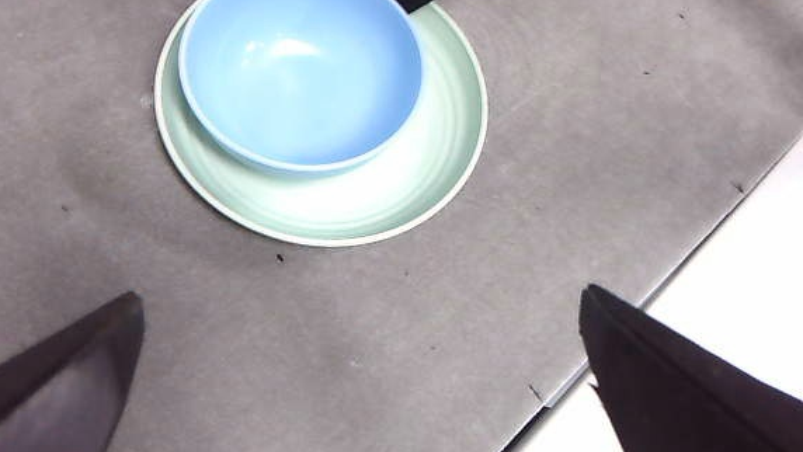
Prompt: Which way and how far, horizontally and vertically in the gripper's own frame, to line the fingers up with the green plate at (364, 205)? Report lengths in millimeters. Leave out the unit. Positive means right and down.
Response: -1, 96

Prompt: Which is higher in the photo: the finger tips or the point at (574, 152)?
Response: the point at (574, 152)

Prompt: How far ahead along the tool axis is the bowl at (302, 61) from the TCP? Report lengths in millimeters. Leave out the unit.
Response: 317

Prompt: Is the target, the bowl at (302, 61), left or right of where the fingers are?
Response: left

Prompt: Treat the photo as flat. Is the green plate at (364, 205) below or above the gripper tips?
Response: above

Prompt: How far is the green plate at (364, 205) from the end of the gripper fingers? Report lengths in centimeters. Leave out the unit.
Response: 26.8

